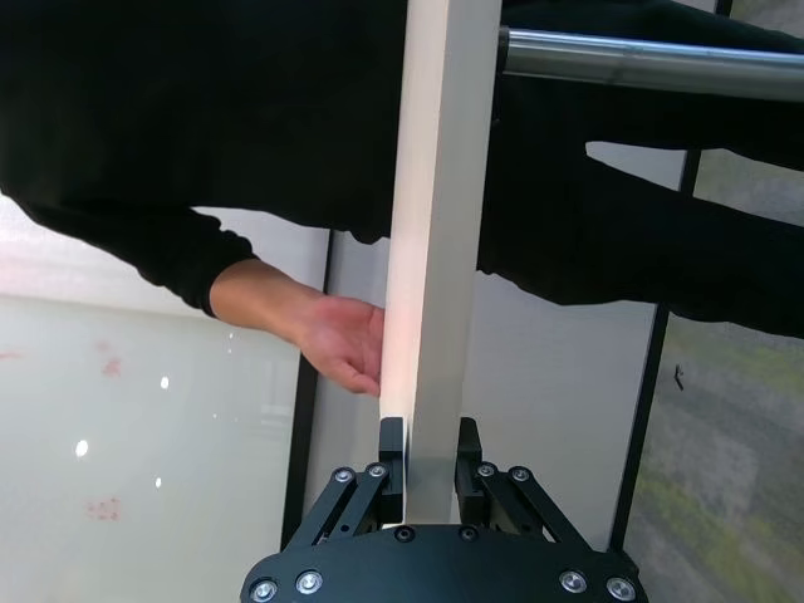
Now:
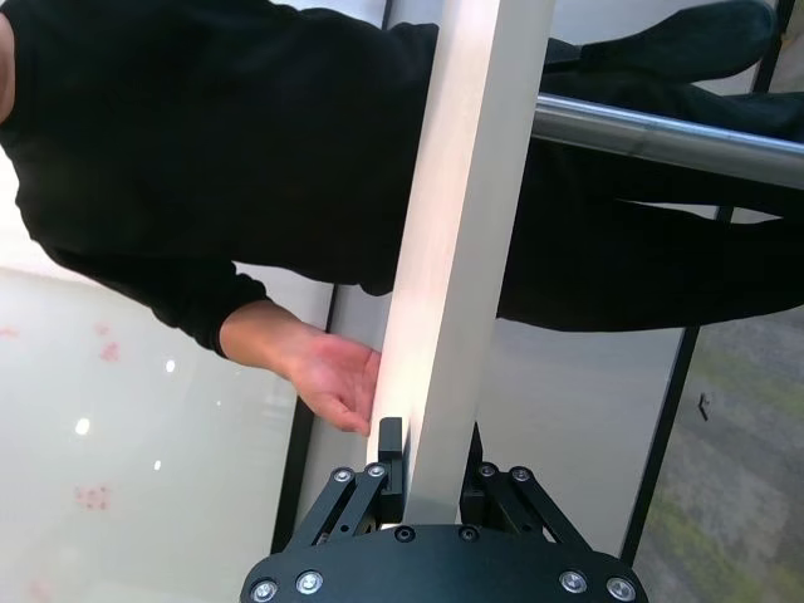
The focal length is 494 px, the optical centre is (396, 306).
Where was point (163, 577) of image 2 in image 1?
[178, 581]
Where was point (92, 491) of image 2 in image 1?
[102, 503]
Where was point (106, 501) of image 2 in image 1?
[116, 512]
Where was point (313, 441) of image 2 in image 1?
[314, 438]
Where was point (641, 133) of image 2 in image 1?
moved
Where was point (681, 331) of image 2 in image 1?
[654, 308]
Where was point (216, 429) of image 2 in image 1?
[220, 433]
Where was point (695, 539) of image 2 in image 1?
[679, 501]
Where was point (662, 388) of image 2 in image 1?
[640, 364]
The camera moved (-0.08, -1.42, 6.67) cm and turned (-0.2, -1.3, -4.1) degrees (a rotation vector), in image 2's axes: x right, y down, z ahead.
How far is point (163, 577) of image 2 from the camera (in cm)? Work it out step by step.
In image 1: (178, 581)
Lens distortion: small
With the camera's turn undone = (178, 581) rotated by (0.2, 1.3, 4.1) degrees = (173, 560)
Parallax in y = 560 - 577 = -17 px
Pixels from centre = 560 - 306 = 254 px
Depth = (focal length * move down - pixels from centre * move ahead) / parallax = (494 * (-1.42) - 254 * 6.67) / (-17) = (-701.48 - 1694.18) / (-17) = -2395.66 / (-17) = 140.9 cm
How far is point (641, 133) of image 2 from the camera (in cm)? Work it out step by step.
In image 1: it moved, so can't triangulate
Estimated depth: about 31.6 cm
